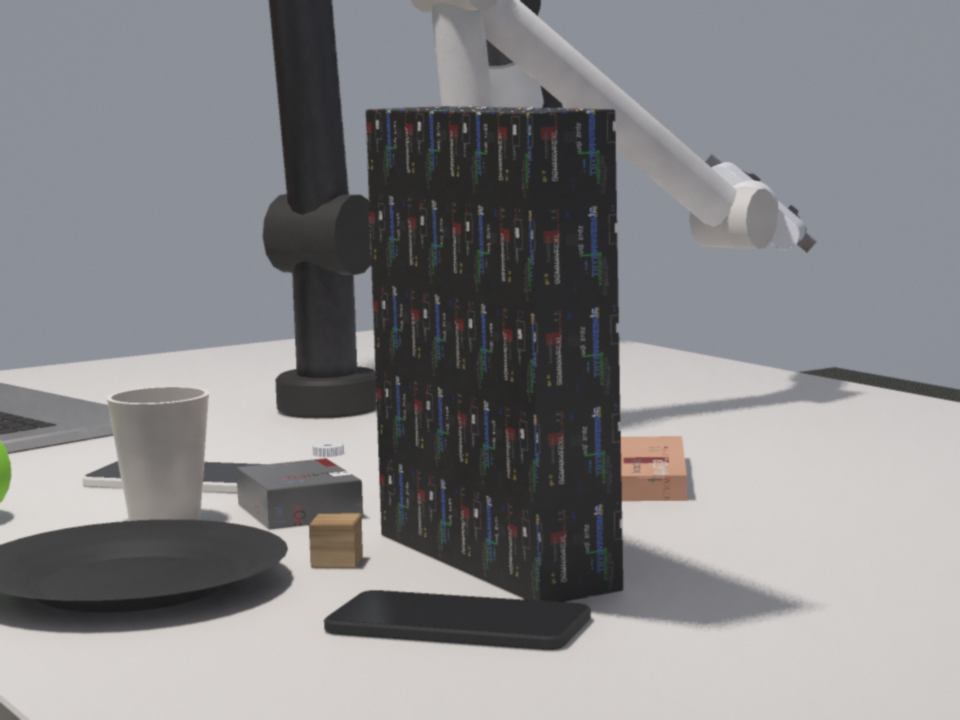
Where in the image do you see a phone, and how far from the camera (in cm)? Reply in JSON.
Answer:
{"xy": [459, 619], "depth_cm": 110.9}

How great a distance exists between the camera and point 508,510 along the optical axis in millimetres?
1181

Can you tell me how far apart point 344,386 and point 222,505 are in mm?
351

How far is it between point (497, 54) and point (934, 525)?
835mm

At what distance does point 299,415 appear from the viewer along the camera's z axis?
1790mm

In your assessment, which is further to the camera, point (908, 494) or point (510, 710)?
point (908, 494)

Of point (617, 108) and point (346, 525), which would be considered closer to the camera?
point (346, 525)

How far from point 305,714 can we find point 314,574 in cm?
27.0

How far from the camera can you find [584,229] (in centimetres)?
114.2

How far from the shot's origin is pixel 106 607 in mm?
1164

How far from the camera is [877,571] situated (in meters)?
1.216

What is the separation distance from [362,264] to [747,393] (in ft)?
1.267

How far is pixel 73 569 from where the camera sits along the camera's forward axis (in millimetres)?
1260

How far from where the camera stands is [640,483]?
142.2 centimetres

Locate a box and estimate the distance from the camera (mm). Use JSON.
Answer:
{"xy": [297, 492], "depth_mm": 1373}

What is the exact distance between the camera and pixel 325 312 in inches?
70.44

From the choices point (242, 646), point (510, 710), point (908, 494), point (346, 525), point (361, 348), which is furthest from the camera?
point (361, 348)

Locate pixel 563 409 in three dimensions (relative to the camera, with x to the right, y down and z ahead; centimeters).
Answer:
(4.9, 2.9, 115.0)

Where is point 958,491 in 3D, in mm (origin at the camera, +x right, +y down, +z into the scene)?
(350, 96, 1426)
